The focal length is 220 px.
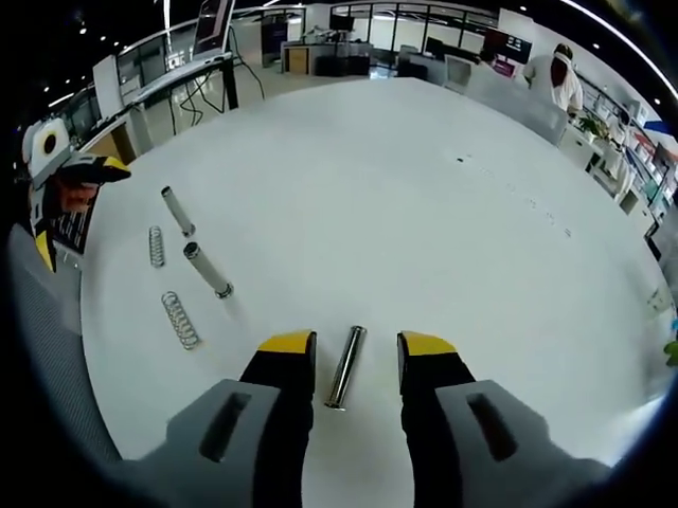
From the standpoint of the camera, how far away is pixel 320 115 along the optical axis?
42.0cm

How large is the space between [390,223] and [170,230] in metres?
0.259

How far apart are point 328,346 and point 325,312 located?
0.089ft

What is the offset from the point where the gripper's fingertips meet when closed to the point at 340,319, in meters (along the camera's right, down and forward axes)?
(-0.008, -0.007, 0.037)

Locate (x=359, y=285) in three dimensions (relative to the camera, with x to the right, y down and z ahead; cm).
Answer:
(1.1, 3.3, 18.3)

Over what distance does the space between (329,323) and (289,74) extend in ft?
16.395

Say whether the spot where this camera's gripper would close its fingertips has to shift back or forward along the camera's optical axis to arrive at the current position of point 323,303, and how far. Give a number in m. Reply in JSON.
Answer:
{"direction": "forward", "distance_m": 0.045}

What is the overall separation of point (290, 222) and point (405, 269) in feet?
0.402

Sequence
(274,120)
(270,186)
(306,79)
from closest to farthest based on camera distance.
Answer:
(270,186) < (274,120) < (306,79)

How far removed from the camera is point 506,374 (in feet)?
0.417

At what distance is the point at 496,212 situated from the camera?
270mm

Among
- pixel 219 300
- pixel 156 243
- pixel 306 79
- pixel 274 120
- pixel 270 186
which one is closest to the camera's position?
pixel 219 300

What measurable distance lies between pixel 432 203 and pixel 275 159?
233mm

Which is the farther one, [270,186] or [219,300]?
[270,186]

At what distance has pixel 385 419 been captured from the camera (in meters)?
0.112

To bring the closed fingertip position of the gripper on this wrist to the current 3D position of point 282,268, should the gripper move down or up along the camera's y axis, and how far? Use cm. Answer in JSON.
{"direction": "up", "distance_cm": 4.2}

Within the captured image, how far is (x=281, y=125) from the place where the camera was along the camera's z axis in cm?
38.8

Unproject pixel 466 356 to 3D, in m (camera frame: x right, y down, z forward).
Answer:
(0.093, 0.086, 0.141)

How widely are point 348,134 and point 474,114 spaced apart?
0.487 metres

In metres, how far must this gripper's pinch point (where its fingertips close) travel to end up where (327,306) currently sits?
0.049

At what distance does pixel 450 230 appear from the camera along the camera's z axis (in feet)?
0.773

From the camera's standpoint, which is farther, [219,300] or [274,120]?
[274,120]

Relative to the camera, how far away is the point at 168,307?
5.89 inches

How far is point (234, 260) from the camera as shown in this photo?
0.190 m

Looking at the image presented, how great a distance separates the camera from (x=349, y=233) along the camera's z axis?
0.726 ft

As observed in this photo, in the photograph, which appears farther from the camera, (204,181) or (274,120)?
(274,120)

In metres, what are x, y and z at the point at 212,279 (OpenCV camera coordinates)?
(-0.097, 0.025, 0.141)
